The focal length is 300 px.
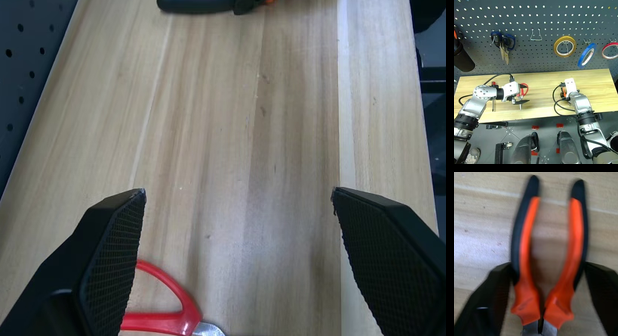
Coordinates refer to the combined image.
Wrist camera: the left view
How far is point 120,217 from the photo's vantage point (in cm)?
7.8

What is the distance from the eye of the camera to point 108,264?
0.068 meters

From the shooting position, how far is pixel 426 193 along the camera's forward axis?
7.52 inches

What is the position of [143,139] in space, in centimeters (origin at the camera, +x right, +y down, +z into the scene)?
(-6.2, -2.2, 23.0)

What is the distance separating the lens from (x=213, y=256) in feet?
0.632

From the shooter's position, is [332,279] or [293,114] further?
[293,114]

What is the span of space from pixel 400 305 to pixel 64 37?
32.9 centimetres

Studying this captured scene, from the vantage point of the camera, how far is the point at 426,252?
0.062m

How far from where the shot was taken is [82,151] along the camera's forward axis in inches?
9.21

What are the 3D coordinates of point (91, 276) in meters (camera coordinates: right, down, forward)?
(-0.027, 0.022, 0.059)

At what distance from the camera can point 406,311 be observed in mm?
66

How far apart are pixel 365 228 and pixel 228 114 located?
0.159 metres

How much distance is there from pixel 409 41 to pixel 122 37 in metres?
0.242

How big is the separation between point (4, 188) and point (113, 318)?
23.8cm

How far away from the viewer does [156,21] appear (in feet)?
0.896

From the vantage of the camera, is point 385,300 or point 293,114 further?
point 293,114

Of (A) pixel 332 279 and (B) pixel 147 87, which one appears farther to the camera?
(B) pixel 147 87
